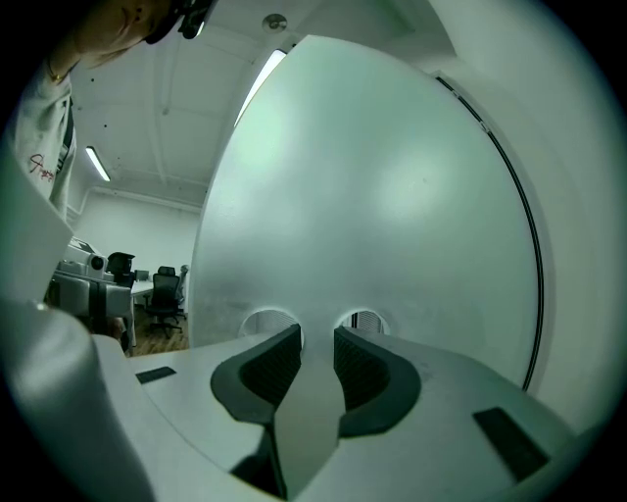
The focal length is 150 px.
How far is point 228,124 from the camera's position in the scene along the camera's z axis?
1.91 meters

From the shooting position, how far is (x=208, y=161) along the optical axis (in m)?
2.53
